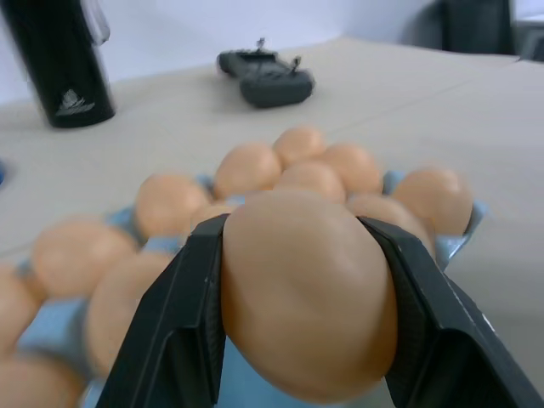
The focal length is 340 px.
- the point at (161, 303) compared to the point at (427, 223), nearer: The point at (161, 303).
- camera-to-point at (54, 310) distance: 122 millimetres.
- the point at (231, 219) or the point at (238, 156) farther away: The point at (238, 156).
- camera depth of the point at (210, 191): 200 millimetres.
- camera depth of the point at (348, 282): 68 millimetres.
